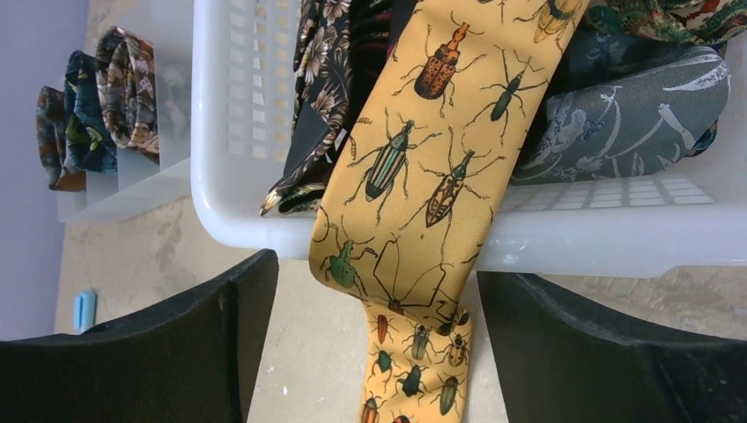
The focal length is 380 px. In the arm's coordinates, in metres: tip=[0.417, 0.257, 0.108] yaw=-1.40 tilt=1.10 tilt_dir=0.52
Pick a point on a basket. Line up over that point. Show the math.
Basket: pixel (633, 226)
Spot straight below the gripper: (376, 257)
Error right in the picture ≈ 0.086 m
Error up in the picture ≈ 0.009 m
Picture right, in the arm's axes = (cos(yaw), sin(yaw)) = (cos(-1.40), sin(-1.40)) = (0.170, -0.985)
Picture up, in the arm's axes = (-sin(yaw), cos(yaw)) = (0.985, 0.170)
Move = error right * picture right + error up * picture up = 0.086 * (0.170, -0.985) + 0.009 * (0.985, 0.170) = (0.023, -0.083) m
Goal = tip + move = (0.417, 0.257) + (0.023, -0.083) = (0.440, 0.174) m
Length of the move = sqrt(0.023^2 + (-0.083)^2) = 0.086 m
Already lined up (within 0.02 m)? 0.086 >= 0.02, so no
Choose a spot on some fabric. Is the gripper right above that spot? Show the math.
Fabric: pixel (418, 181)
Spot straight below the gripper: (376, 257)
Error right in the picture ≈ 0.032 m
Error up in the picture ≈ 0.023 m
Picture right, in the arm's axes = (cos(yaw), sin(yaw)) = (cos(-1.40), sin(-1.40)) = (0.170, -0.985)
Picture up, in the arm's axes = (-sin(yaw), cos(yaw)) = (0.985, 0.170)
Move = error right * picture right + error up * picture up = 0.032 * (0.170, -0.985) + 0.023 * (0.985, 0.170) = (0.028, -0.028) m
Goal = tip + move = (0.417, 0.257) + (0.028, -0.028) = (0.445, 0.229) m
Length of the move = sqrt(0.028^2 + (-0.028)^2) = 0.040 m
Lined up (within 0.02 m)? 0.040 >= 0.02, so no
